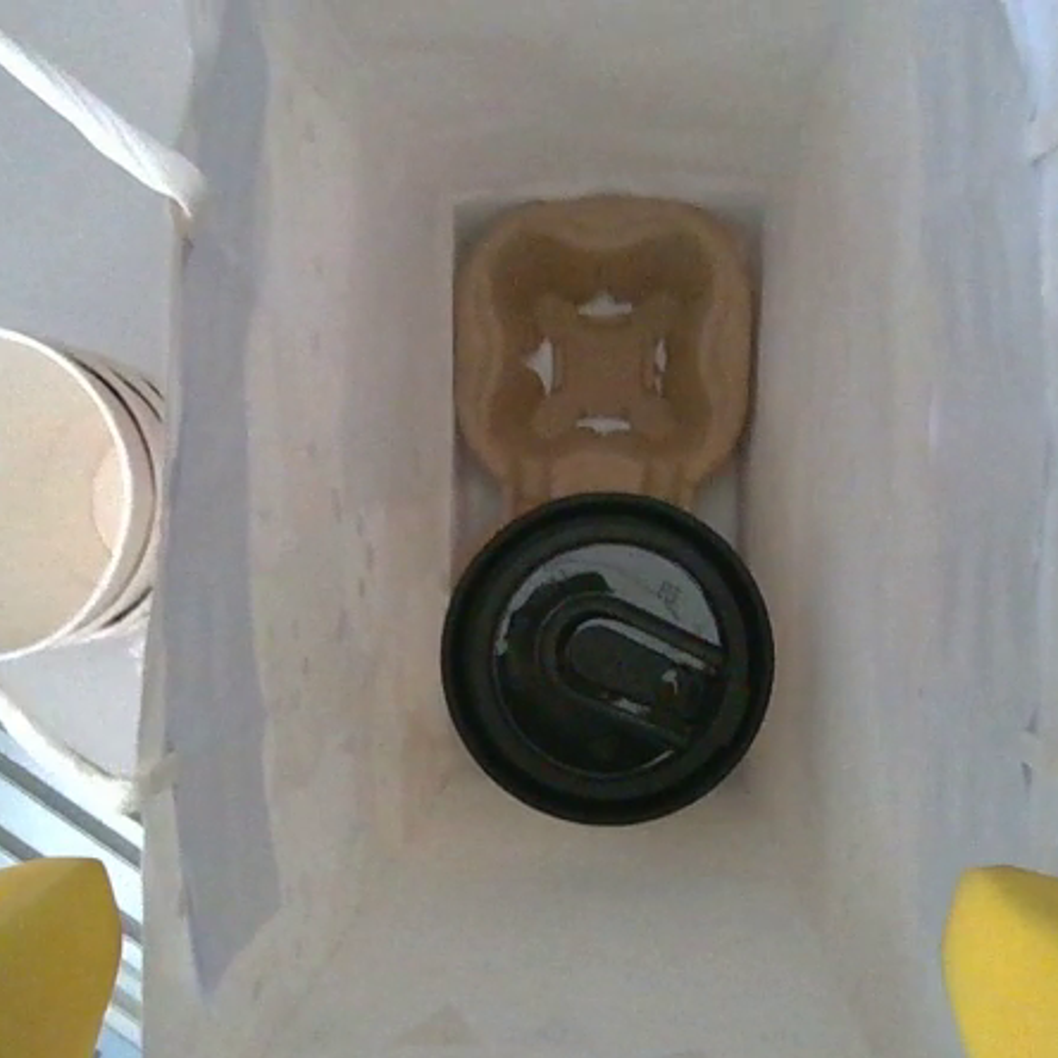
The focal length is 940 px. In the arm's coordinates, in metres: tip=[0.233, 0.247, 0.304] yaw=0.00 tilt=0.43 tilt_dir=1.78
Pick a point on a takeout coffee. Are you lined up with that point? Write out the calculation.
Takeout coffee: pixel (608, 661)
Going straight down, the gripper lands at: (583, 679)
Gap right in the picture ~ 0.006 m
Gap up in the picture ~ 0.005 m
Picture right, in the arm's axes = (cos(yaw), sin(yaw)) = (cos(0.00), sin(0.00)) = (1.000, 0.000)
Picture up, in the arm's axes = (-sin(yaw), cos(yaw)) = (0.000, 1.000)
Move = gap right * picture right + gap up * picture up = 0.006 * (1.000, 0.000) + 0.005 * (0.000, 1.000) = (0.006, 0.005) m
New position = tip + move = (0.233, 0.247) + (0.006, 0.005) = (0.239, 0.252) m
Distance to move = sqrt(0.006**2 + 0.005**2) = 0.008 m
Lined up (within 0.02 m)? 0.008 < 0.02, so yes
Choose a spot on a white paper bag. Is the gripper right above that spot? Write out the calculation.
White paper bag: pixel (904, 358)
Going straight down, the gripper lands at: (583, 679)
Gap right in the picture ~ 0.059 m
Gap up in the picture ~ 0.069 m
Picture right, in the arm's axes = (cos(yaw), sin(yaw)) = (cos(0.00), sin(0.00)) = (1.000, 0.000)
Picture up, in the arm's axes = (-sin(yaw), cos(yaw)) = (0.000, 1.000)
Move = gap right * picture right + gap up * picture up = 0.059 * (1.000, 0.000) + 0.069 * (0.000, 1.000) = (0.059, 0.069) m
New position = tip + move = (0.233, 0.247) + (0.059, 0.069) = (0.292, 0.316) m
Distance to move = sqrt(0.059**2 + 0.069**2) = 0.091 m
Lined up (within 0.02 m)? 0.091 >= 0.02, so no
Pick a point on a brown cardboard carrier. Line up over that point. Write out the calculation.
Brown cardboard carrier: pixel (601, 358)
Going straight down, the gripper lands at: (583, 679)
Gap right in the picture ~ 0.002 m
Gap up in the picture ~ 0.107 m
Picture right, in the arm's axes = (cos(yaw), sin(yaw)) = (cos(0.00), sin(0.00)) = (1.000, 0.000)
Picture up, in the arm's axes = (-sin(yaw), cos(yaw)) = (0.000, 1.000)
Move = gap right * picture right + gap up * picture up = 0.002 * (1.000, 0.000) + 0.107 * (0.000, 1.000) = (0.002, 0.107) m
New position = tip + move = (0.233, 0.247) + (0.002, 0.107) = (0.235, 0.354) m
Distance to move = sqrt(0.002**2 + 0.107**2) = 0.107 m
Lined up before moving (within 0.02 m)? 0.107 >= 0.02, so no
